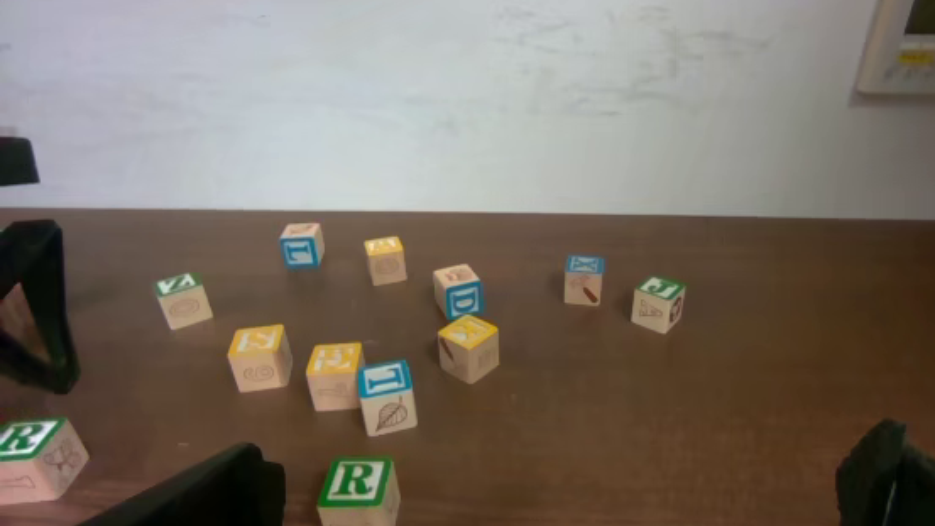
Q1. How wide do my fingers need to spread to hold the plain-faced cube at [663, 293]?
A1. 0.04 meters

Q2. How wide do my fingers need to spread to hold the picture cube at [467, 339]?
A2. 0.04 meters

